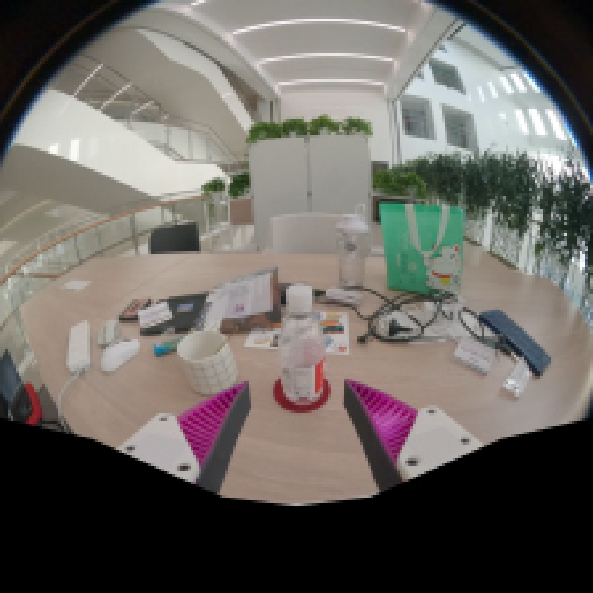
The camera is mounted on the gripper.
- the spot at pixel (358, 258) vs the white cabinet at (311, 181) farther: the white cabinet at (311, 181)
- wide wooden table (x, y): (279, 451)
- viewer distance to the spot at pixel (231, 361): 33.0 cm
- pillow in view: no
